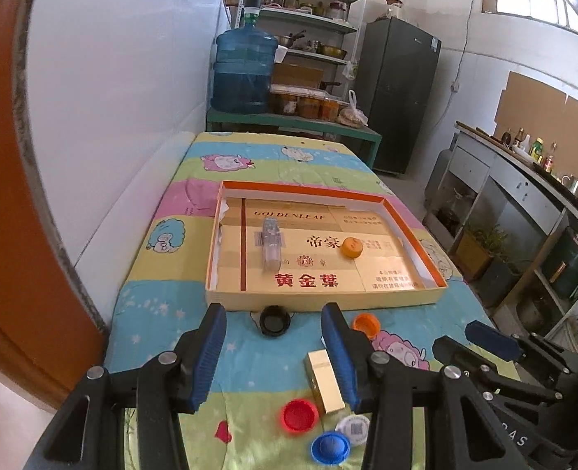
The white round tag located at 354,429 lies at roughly 156 mm from the camera.
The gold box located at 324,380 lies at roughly 187 mm from the camera.
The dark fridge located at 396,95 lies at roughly 1775 mm from the camera.
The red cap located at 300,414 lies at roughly 170 mm from the camera.
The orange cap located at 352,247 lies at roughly 339 mm from the camera.
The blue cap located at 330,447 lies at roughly 144 mm from the camera.
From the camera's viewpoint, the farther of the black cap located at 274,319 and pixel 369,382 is the black cap located at 274,319.
